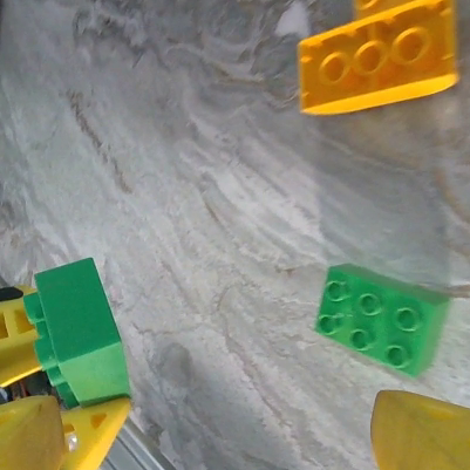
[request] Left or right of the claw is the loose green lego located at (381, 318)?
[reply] right
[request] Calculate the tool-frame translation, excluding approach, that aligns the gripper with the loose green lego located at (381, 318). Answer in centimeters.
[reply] right 7 centimeters; down 4 centimeters
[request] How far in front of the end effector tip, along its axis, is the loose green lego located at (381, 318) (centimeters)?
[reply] 9 centimeters
